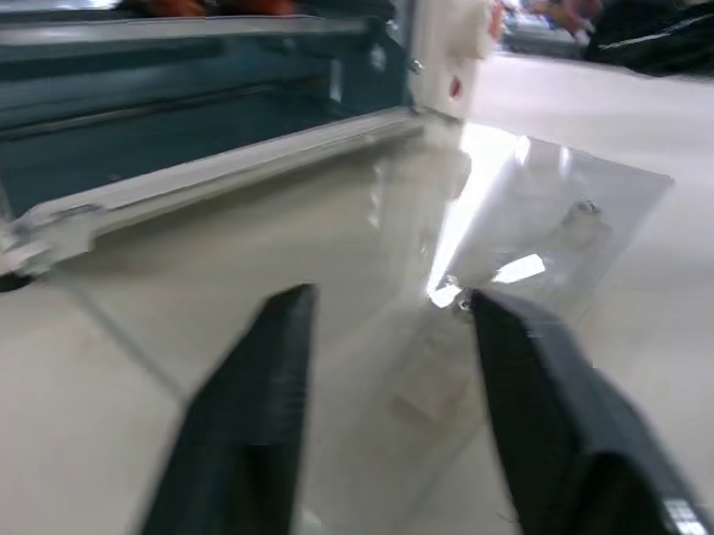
1. Is pixel [413, 3] less than 200 millimetres out from the lens?
no
2. Work out how far pixel [429, 0] is from the camera's viewpoint. Roughly is fine. Write numbers in words.
three hundred fourteen millimetres
3. Okay, pixel [403, 391] versus pixel [373, 21]: which one's closer to the camera?
pixel [403, 391]
4. Pixel [241, 177] and pixel [290, 512]: which of them is farther from the lens?
pixel [241, 177]
5. Compute the norm of the vector from pixel [241, 177] to pixel [373, 21]. Roughly is fine. Write numbers in words.
one hundred ninety-three millimetres
6. Need depth of pixel [146, 280] from the camera. Roughly is fine. Write numbers in words.
two hundred eight millimetres
7. Calculate the distance from pixel [146, 280] to pixel [290, 512]. Roughly is fine. Write numbers in words.
one hundred sixty millimetres
8. What is the distance between pixel [413, 3] and pixel [403, 391], measured point to point? Roughly is fine. Write numbers in words.
two hundred seventy-five millimetres
